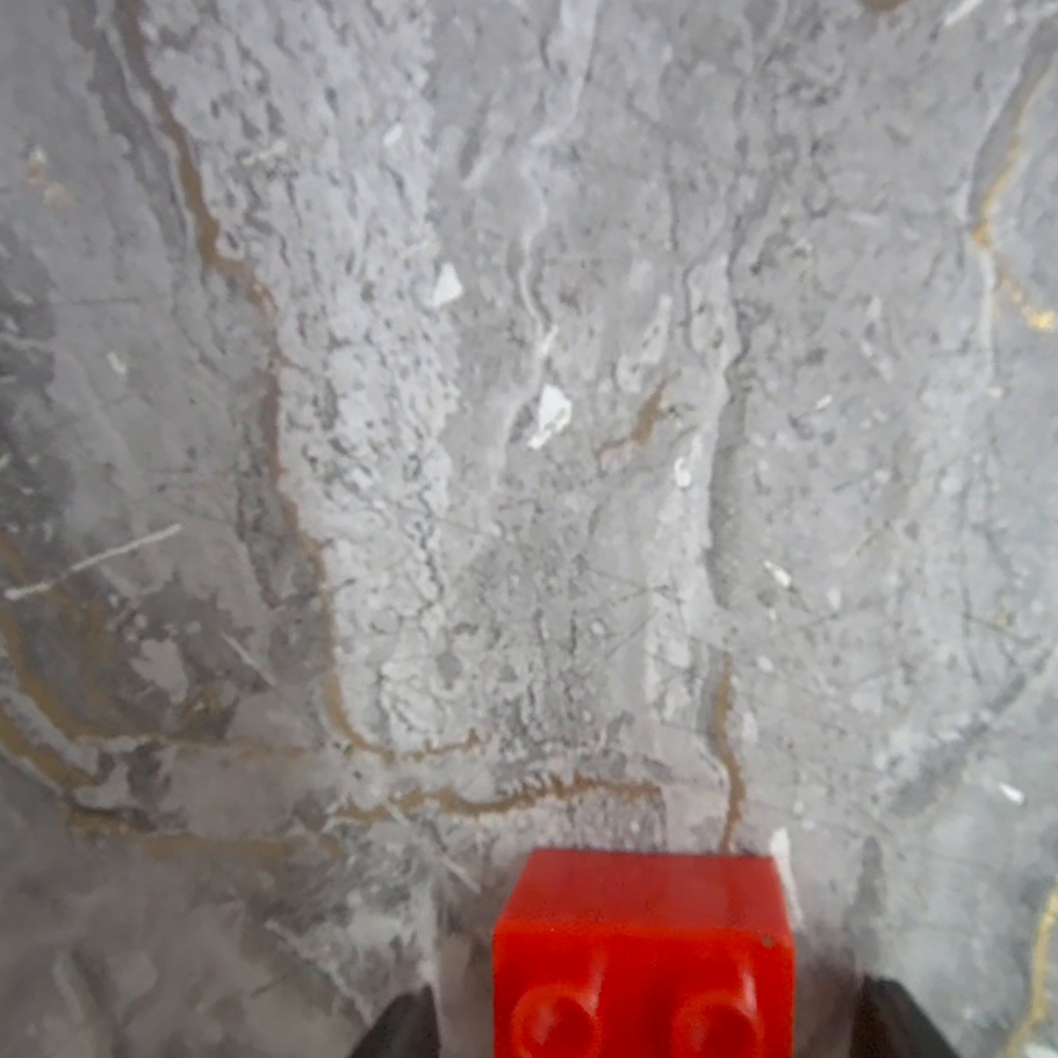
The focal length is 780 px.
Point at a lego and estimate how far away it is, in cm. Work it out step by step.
Position in the image: (640, 950)
Opposite edges: (495, 1053), (791, 1053)
Size in the image = 791 - 495 = 296 px
Physical size ≈ 3.0 cm
Depth = focal length · physical size / size in the image = 780 · 3.0 / 296 = 7.9 cm
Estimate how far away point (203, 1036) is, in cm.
10.3
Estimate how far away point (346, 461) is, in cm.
9.6
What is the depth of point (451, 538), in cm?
9.6
